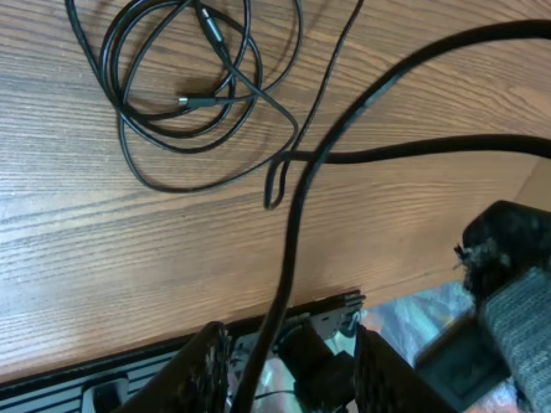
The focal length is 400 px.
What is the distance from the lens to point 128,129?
0.33 metres

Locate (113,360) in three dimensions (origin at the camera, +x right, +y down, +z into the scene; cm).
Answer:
(-17.6, 16.8, 44.8)

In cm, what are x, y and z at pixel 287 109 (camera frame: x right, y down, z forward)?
(1.2, -9.5, 39.6)

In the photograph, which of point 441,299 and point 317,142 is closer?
point 317,142

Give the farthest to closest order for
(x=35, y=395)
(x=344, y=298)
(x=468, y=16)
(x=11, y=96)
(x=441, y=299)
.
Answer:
1. (x=441, y=299)
2. (x=344, y=298)
3. (x=468, y=16)
4. (x=35, y=395)
5. (x=11, y=96)

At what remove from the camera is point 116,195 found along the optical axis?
350mm

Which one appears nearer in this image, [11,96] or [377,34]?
[11,96]

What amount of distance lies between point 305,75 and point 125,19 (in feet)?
0.55

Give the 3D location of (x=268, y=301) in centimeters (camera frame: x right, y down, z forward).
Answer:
(-0.9, 13.0, 55.3)

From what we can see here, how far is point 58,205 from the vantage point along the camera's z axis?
32.9cm

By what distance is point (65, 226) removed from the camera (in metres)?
0.34

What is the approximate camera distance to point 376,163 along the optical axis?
0.52 metres

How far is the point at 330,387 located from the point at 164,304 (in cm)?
20.8

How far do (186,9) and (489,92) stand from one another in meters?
0.46

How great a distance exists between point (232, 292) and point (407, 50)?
1.142 ft

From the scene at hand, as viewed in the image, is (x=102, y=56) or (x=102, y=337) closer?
(x=102, y=56)

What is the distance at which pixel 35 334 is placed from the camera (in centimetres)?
38.4

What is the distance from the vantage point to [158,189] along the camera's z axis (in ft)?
1.21

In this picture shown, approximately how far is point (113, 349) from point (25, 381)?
0.270 ft

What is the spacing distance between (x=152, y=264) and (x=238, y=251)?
0.327 feet

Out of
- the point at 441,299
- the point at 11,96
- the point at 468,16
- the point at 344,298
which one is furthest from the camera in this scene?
the point at 441,299

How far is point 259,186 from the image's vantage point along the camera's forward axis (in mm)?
432

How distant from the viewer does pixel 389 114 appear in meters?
0.48
